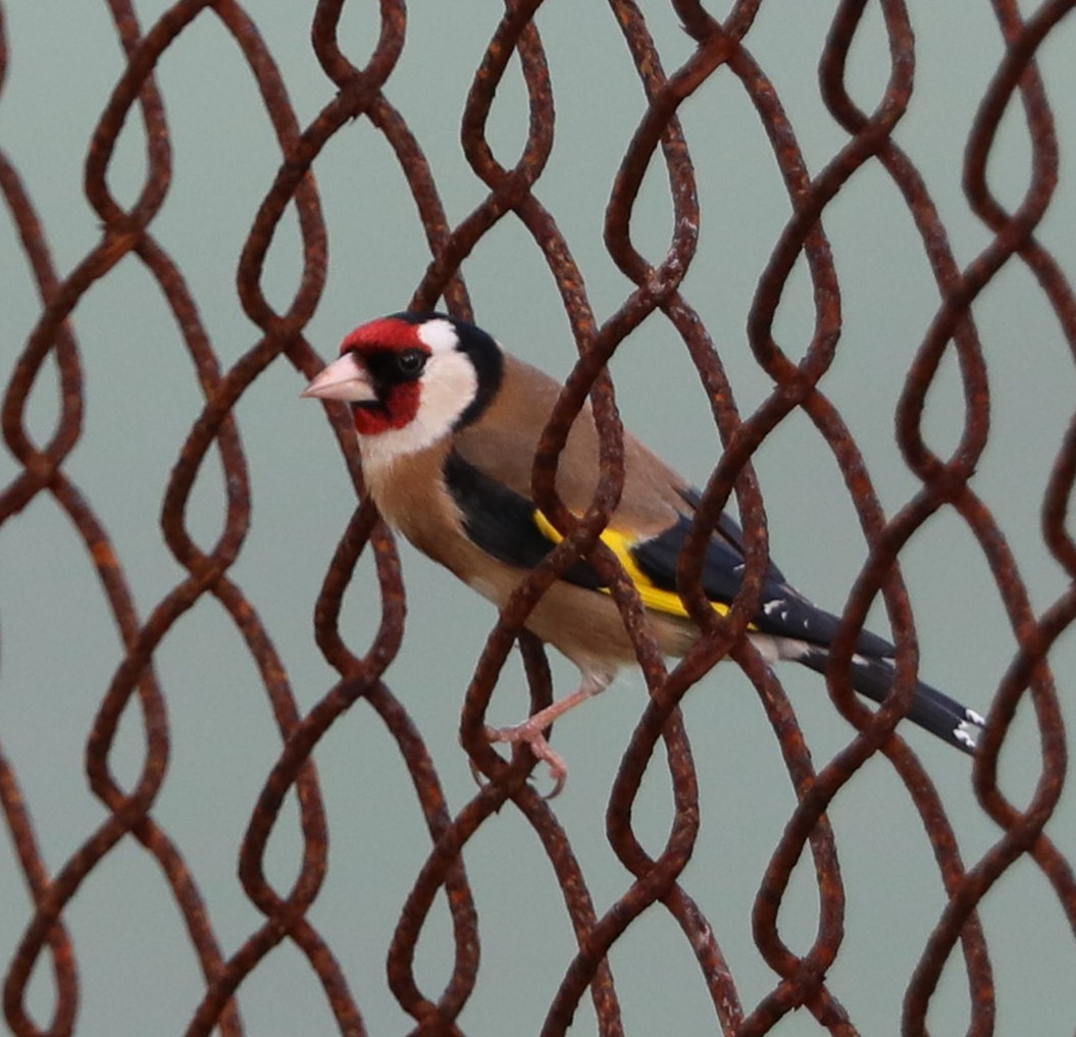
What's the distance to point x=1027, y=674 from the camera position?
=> Around 0.351 m.
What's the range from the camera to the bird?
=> Around 0.544 m.
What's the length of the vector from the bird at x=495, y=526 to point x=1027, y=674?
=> Around 0.201 m.
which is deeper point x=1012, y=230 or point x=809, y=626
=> Point x=809, y=626.
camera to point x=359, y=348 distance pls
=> Around 0.540 m.
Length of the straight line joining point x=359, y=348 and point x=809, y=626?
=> Around 0.082 m.
